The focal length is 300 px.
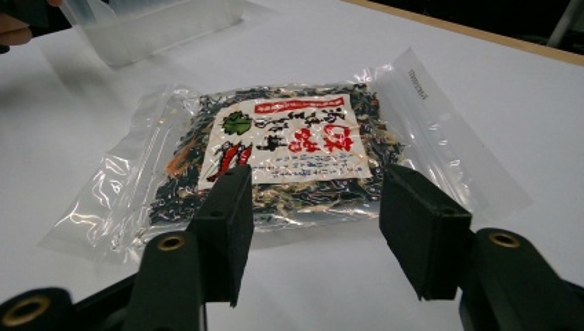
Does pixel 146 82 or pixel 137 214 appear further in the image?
pixel 146 82

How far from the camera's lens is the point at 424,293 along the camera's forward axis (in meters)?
0.078

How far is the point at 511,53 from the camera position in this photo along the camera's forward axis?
340 millimetres

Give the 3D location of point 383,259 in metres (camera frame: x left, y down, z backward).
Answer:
(-0.057, 0.058, -0.184)

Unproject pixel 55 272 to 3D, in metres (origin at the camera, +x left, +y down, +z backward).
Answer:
(0.150, 0.068, -0.189)

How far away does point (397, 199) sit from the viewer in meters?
0.090

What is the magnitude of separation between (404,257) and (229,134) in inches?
7.15

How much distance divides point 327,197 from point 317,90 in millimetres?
128

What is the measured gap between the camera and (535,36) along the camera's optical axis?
65.53 inches

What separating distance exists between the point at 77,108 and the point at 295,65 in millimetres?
243

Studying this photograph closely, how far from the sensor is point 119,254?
0.195 meters

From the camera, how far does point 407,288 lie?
0.170 metres

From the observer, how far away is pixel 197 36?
42.1cm

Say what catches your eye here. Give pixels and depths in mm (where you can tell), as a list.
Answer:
- clear tub (150, 24)
- bag (276, 148): 223 mm

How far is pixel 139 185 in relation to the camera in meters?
0.237

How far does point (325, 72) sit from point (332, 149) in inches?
6.03

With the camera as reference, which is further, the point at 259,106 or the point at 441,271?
the point at 259,106

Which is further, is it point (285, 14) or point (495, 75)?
point (285, 14)
